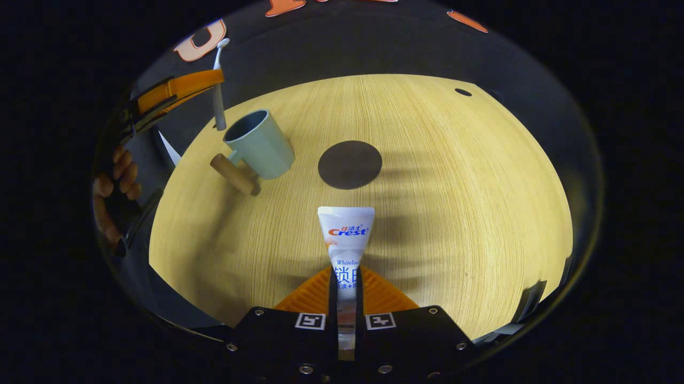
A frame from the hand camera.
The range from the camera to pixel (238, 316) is 170 mm.
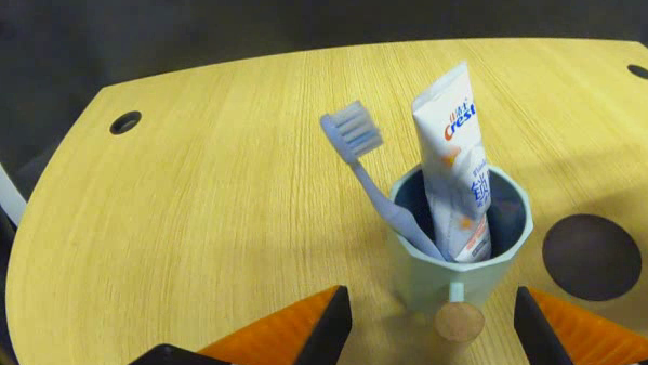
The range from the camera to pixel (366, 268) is 277 mm.
